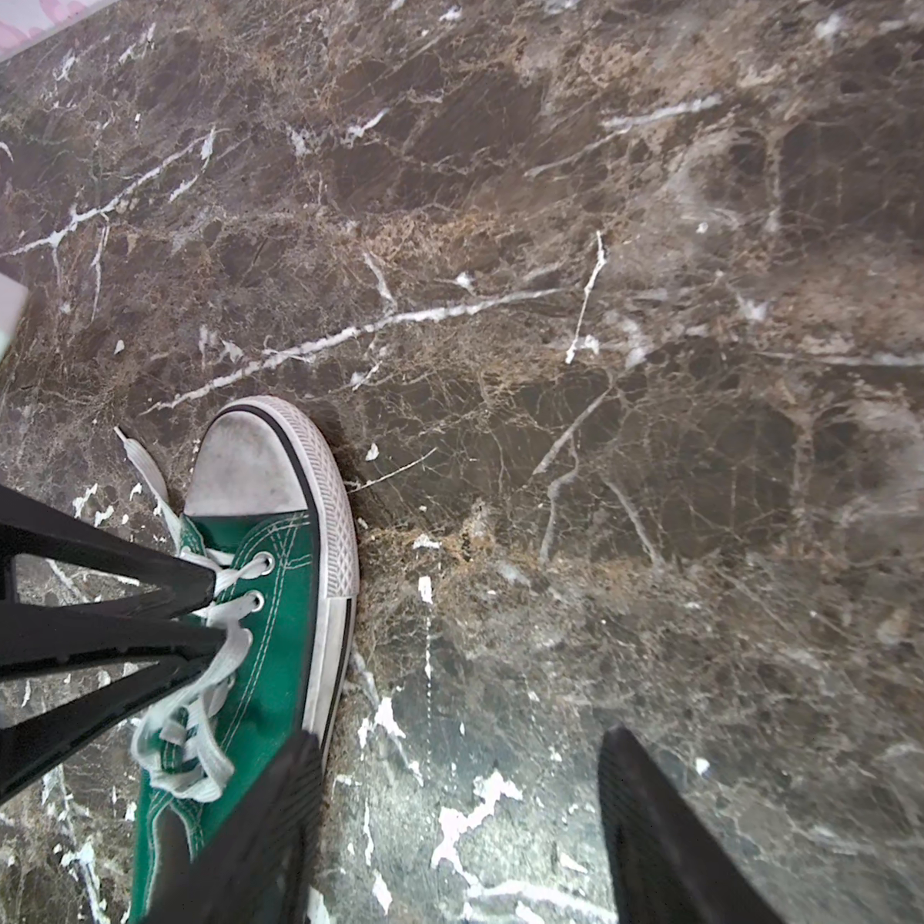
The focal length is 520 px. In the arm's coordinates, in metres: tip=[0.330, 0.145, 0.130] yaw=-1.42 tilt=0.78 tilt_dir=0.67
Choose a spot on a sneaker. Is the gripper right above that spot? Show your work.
Sneaker: at (262, 524)
Spot straight below the gripper: (588, 659)
Offset right in the image ≈ -0.133 m
Offset up in the image ≈ 0.052 m
Image right, in the arm's axes = (cos(yaw), sin(yaw)) = (cos(-1.42), sin(-1.42)) = (0.150, -0.989)
Image up, in the arm's axes = (-sin(yaw), cos(yaw)) = (0.989, 0.150)
Move = offset right × image right + offset up × image up = -0.133 × (0.150, -0.989) + 0.052 × (0.989, 0.150) = (0.031, 0.139) m
Target = tip + move = (0.330, 0.145) + (0.031, 0.139) = (0.361, 0.284) m
Distance to move = √(0.031² + 0.139²) = 0.142 m
Lined up (within 0.02 m)? 0.142 ≥ 0.02, so no
